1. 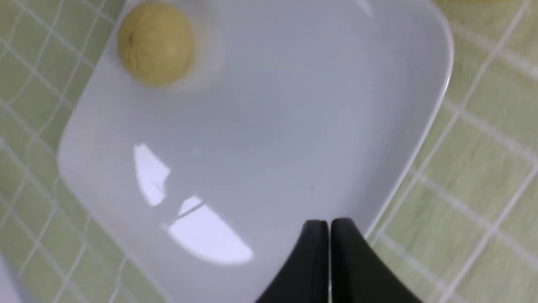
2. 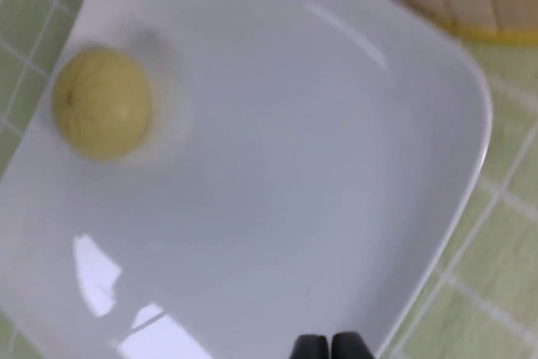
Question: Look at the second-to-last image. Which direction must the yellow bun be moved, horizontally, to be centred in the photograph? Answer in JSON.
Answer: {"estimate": "right"}

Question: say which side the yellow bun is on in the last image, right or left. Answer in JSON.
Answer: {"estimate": "left"}

